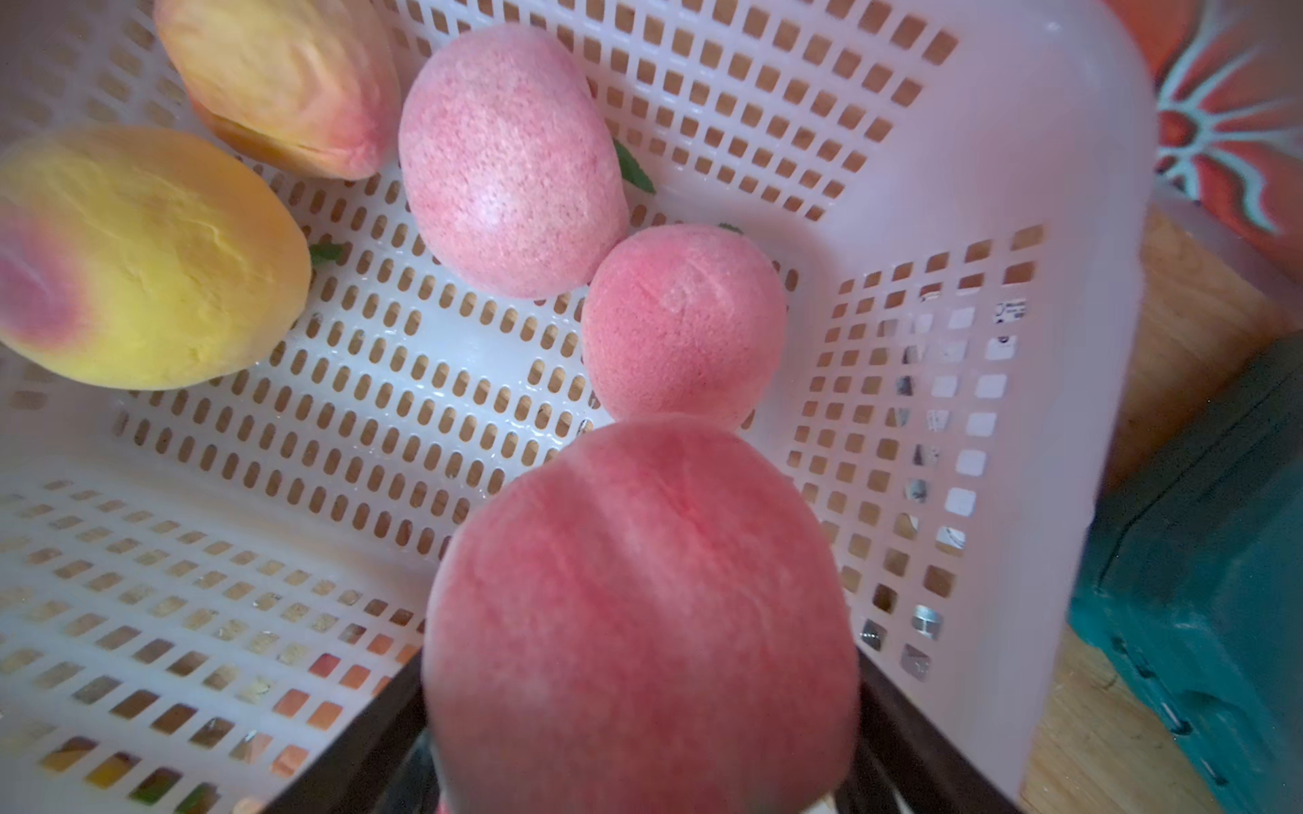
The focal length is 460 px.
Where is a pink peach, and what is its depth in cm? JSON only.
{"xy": [640, 673], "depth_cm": 6.5}
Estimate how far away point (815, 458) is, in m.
0.185
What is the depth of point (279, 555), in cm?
18.6
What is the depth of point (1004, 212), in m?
0.137
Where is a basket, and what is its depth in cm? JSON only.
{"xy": [920, 145], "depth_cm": 15.4}
